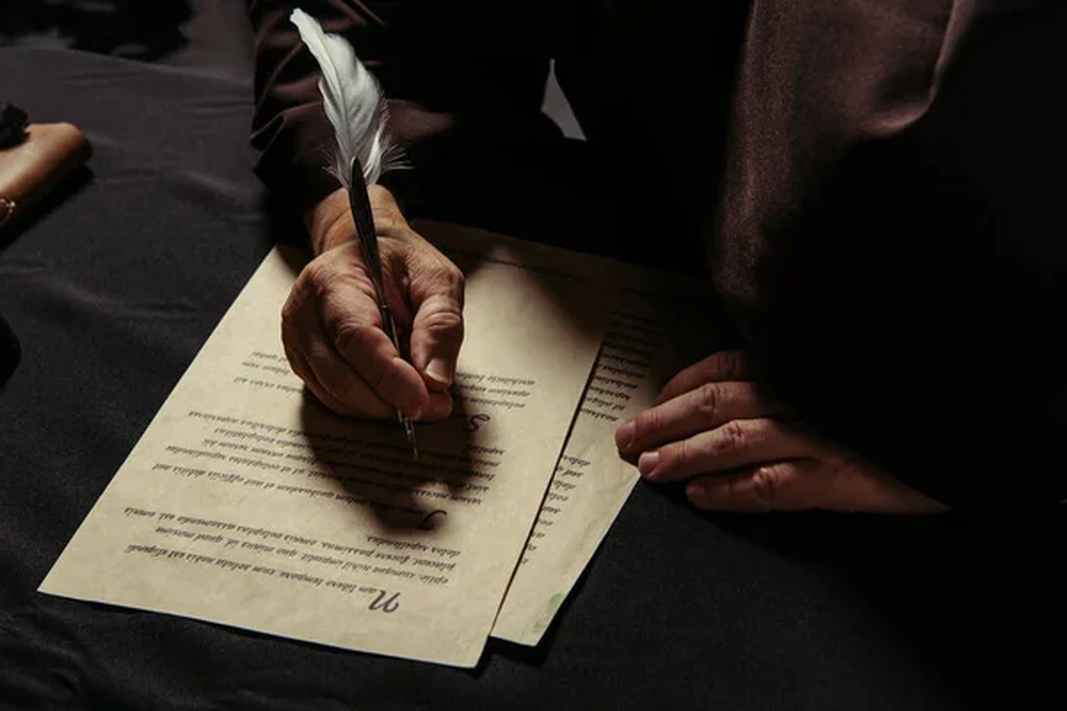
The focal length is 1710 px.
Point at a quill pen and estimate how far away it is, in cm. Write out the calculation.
Pixel: (354, 146)
Edges: (297, 7), (415, 455)
Apparent size = √((415 − 297)² + (455 − 7)²) = 463 px
Actual size ≈ 23.0 cm
Depth = focal length × actual size / apparent size = 1710 × 23.0 / 463 = 84.9 cm
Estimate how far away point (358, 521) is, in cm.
74.0
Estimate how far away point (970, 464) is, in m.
0.709
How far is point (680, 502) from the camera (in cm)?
74.9
